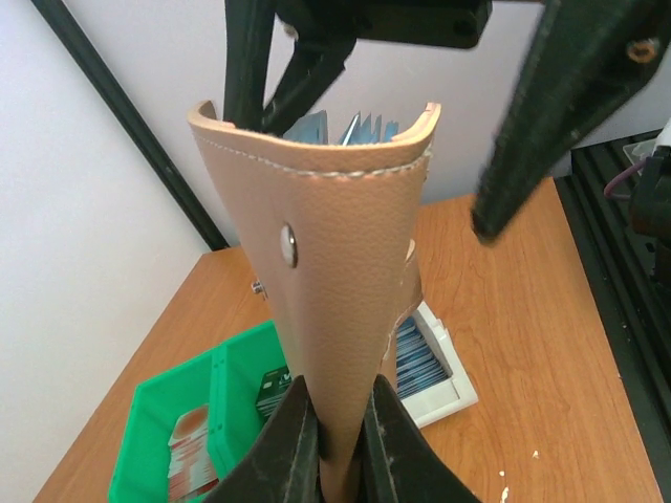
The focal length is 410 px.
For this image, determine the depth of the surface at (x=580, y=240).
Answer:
506 millimeters
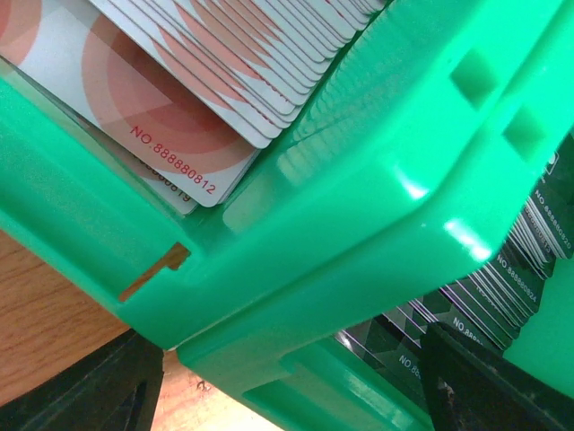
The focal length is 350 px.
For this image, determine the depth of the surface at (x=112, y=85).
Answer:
88 millimeters
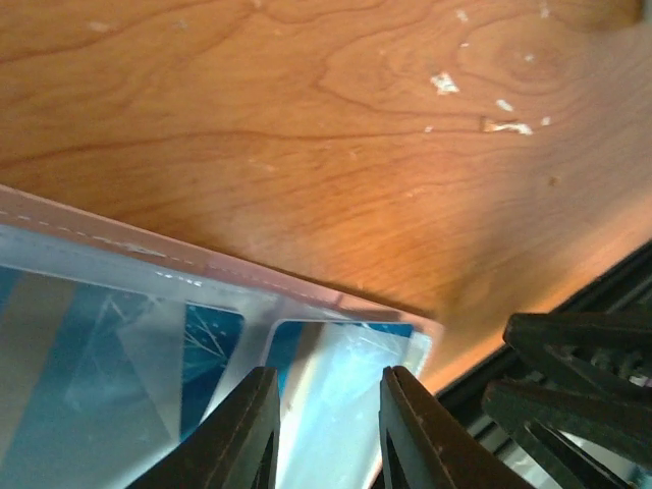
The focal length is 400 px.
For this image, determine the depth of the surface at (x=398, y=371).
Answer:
89 millimeters
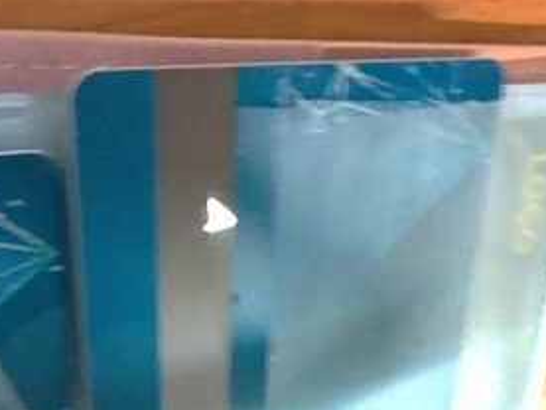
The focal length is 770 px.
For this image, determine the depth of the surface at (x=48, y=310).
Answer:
84 millimeters
